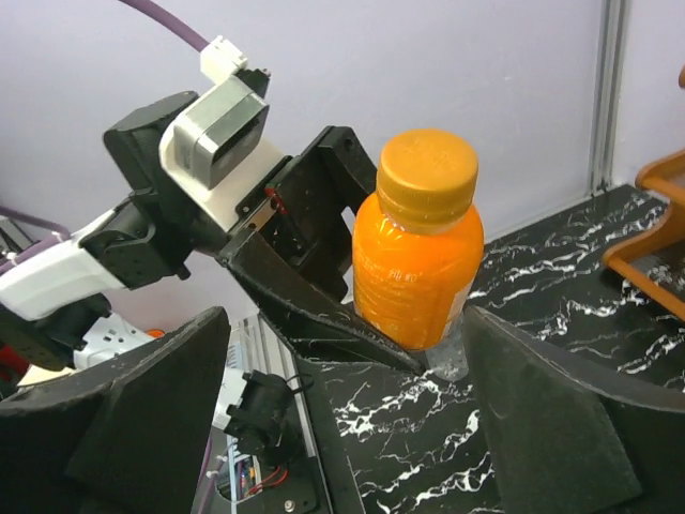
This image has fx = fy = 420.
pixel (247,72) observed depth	21 cm
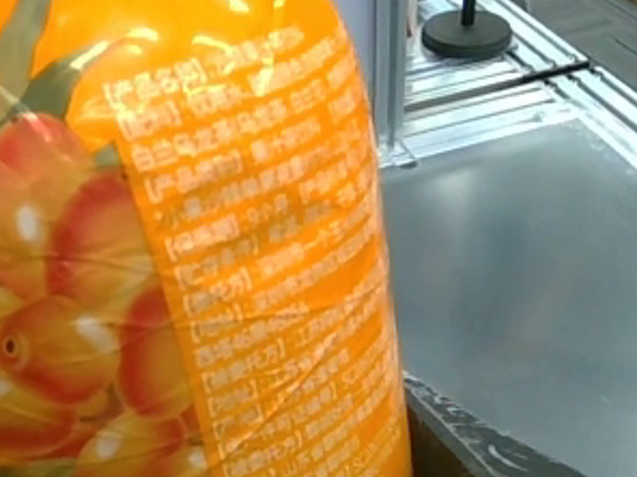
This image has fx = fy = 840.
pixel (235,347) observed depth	8 cm
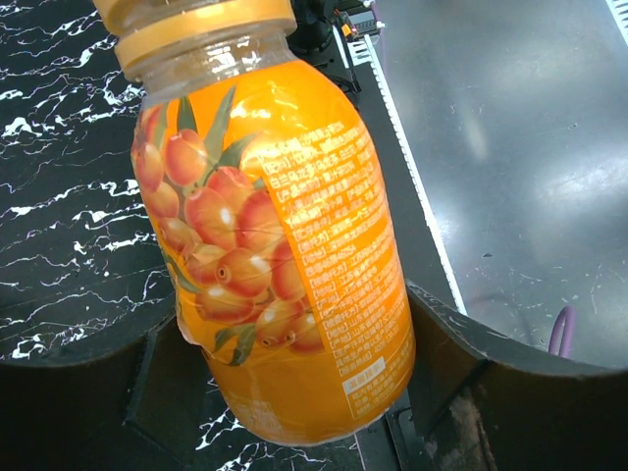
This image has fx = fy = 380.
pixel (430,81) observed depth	53 cm
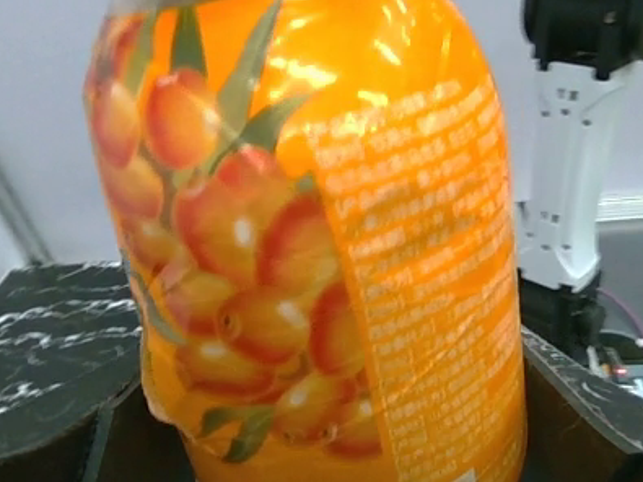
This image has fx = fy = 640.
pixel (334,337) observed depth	8 cm
